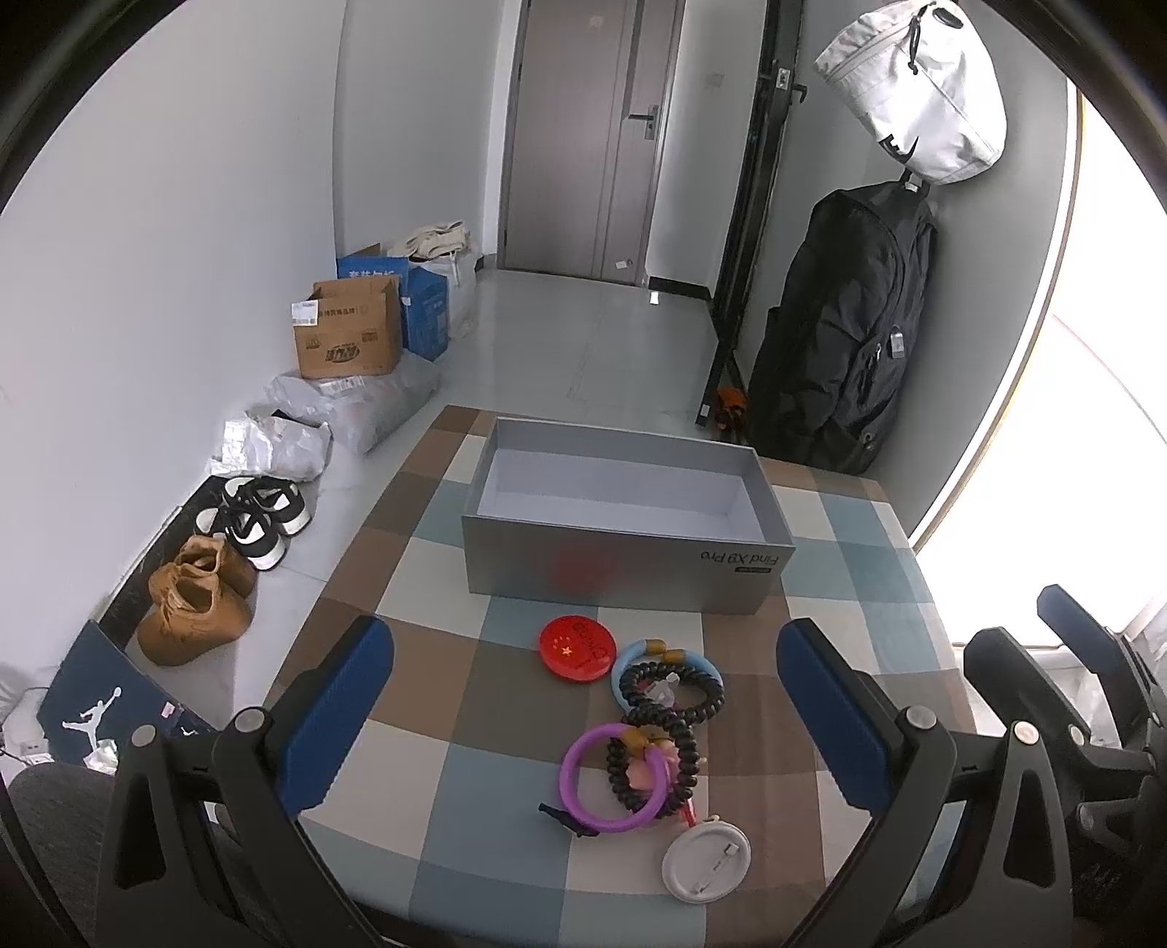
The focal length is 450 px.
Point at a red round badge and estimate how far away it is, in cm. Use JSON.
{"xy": [575, 648], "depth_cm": 22.9}
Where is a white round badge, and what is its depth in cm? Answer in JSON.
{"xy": [705, 860], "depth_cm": 14.3}
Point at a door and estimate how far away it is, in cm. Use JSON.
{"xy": [583, 138], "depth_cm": 178.8}
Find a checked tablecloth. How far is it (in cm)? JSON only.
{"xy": [510, 700], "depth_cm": 20.6}
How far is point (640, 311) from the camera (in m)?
1.98
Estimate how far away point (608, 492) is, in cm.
31.8
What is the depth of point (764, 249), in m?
1.15
